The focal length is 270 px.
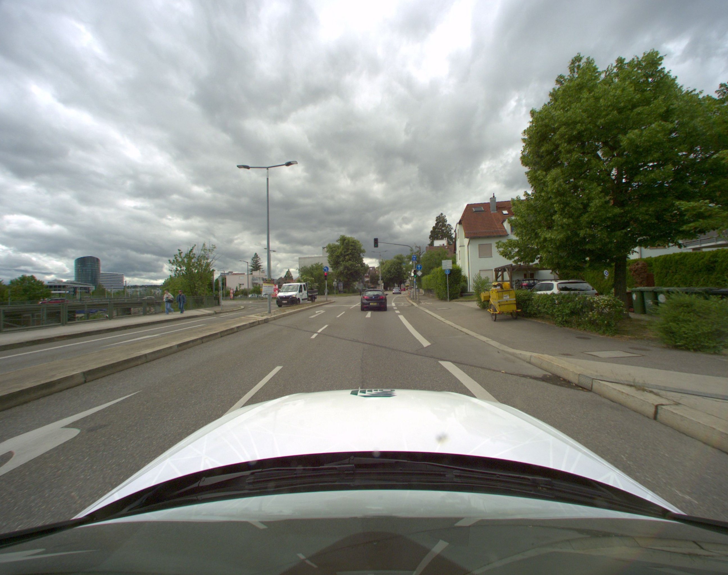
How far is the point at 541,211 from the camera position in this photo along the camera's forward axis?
8941 mm

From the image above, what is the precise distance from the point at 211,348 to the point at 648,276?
75.7 feet

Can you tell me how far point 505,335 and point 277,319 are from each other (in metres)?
10.3

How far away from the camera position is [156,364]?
5.70 m

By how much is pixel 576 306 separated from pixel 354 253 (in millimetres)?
60695

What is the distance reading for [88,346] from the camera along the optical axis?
8.65 metres

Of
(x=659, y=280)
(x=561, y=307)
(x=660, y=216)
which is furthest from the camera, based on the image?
(x=659, y=280)

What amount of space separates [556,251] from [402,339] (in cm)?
514

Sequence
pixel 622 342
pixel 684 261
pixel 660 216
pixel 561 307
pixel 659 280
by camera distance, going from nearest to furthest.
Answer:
pixel 622 342 < pixel 660 216 < pixel 561 307 < pixel 684 261 < pixel 659 280

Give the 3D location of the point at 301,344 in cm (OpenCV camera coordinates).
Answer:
(-182, 156, 736)

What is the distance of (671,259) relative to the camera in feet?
49.3

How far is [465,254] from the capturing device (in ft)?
106

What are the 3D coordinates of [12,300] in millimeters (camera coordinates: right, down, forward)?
(-77616, 3085, 59301)

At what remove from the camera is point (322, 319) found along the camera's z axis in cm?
1334

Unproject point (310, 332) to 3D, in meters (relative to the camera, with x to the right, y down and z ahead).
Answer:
(-2.05, 1.61, 9.56)

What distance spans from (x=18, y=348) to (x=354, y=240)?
2397 inches

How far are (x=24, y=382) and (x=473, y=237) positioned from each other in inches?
1175

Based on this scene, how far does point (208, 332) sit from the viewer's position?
27.9 feet

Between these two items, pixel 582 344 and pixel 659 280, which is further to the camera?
pixel 659 280

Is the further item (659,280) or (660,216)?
(659,280)

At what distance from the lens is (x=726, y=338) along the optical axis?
4.64m

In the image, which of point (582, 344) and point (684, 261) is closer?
point (582, 344)

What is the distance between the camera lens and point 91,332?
11299 millimetres
